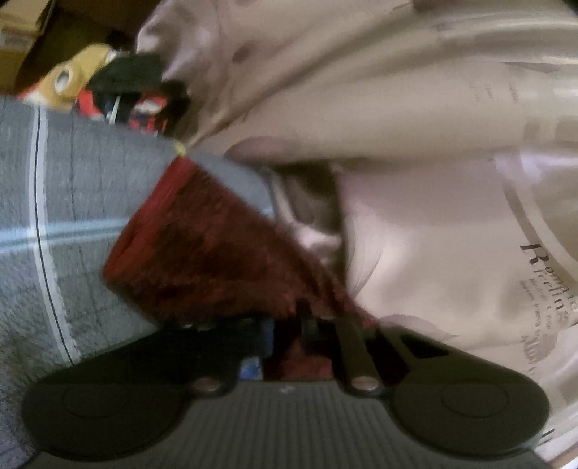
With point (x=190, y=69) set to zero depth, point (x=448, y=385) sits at -44.5 cm.
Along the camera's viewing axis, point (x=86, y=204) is 8.4 cm out.
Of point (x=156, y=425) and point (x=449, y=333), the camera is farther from point (x=449, y=333).
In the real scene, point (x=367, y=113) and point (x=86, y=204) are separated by 25.3 cm, point to point.
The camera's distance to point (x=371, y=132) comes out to 25.6 cm.
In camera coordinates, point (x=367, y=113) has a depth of 24.2 cm.
